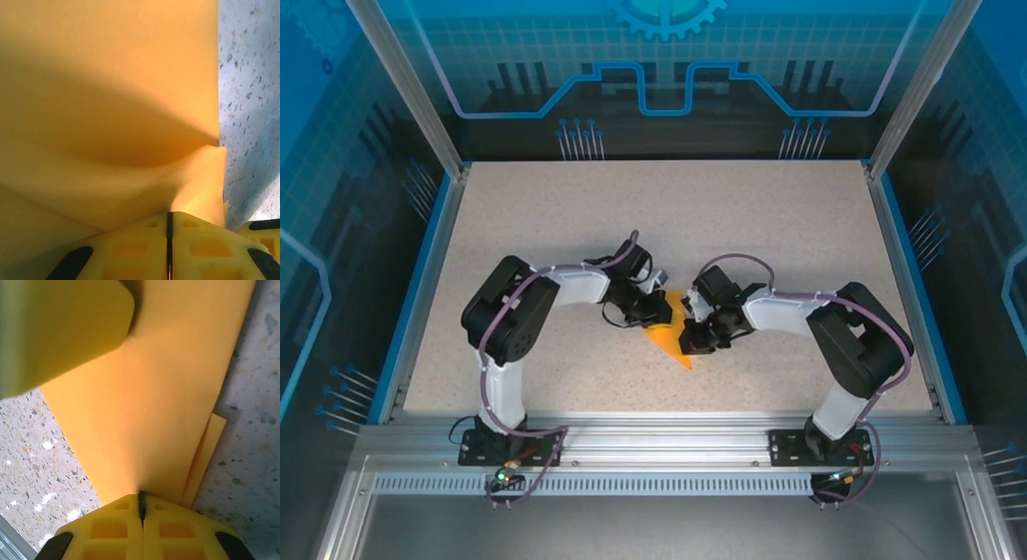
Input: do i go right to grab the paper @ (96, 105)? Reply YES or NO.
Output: NO
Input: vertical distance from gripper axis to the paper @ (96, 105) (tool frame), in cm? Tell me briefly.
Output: 5.5 cm up in the tool frame.
